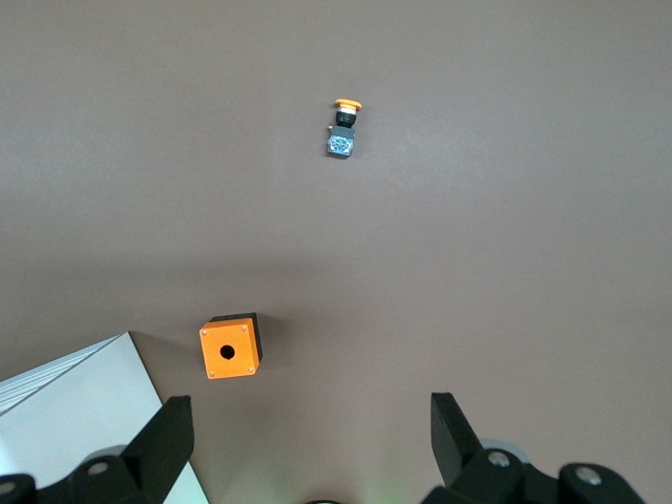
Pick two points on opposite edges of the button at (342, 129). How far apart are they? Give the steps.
True size ≈ 7.9 cm
Edge pixels: (337, 155), (349, 100)
Apparent size = √((349 - 337)² + (155 - 100)²) = 56 px
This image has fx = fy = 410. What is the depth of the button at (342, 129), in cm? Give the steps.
Distance from the camera = focal length × true size / apparent size = 410 × 7.9 / 56 = 57.8 cm
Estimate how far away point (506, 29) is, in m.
0.579
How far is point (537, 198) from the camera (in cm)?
61.4
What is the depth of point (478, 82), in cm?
59.1
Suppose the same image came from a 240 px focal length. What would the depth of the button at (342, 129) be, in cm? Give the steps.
Distance from the camera = focal length × true size / apparent size = 240 × 7.9 / 56 = 33.9 cm
